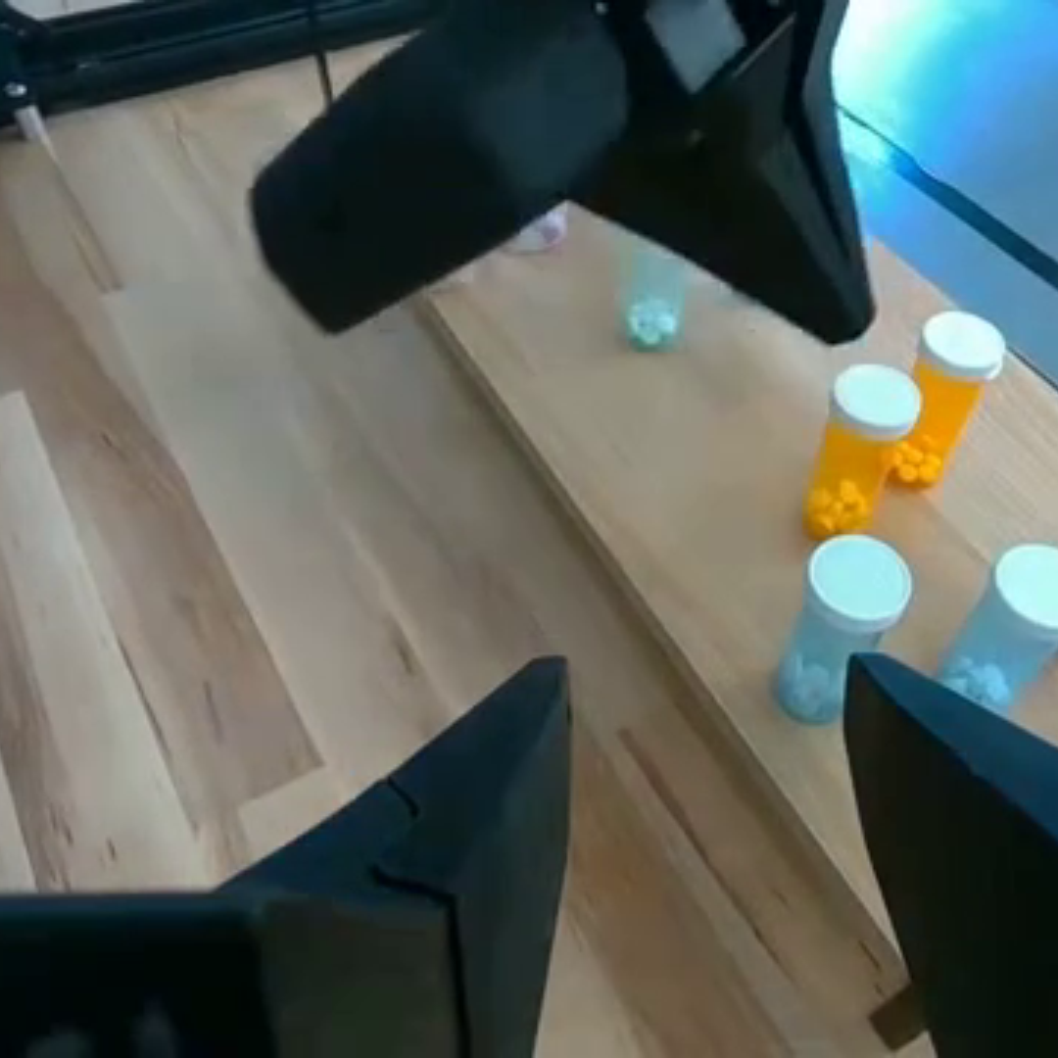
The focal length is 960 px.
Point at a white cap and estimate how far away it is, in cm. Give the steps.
Pixel: (859, 577)
Opposite edges: (809, 583), (909, 583)
Apparent size = 909 - 809 = 100 px
Actual size ≈ 2.6 cm
Distance from the camera = focal length * actual size / apparent size = 960 * 2.6 / 100 = 25.0 cm
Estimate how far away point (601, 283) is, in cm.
40.7
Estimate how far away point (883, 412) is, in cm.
27.9
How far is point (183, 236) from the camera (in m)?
0.48
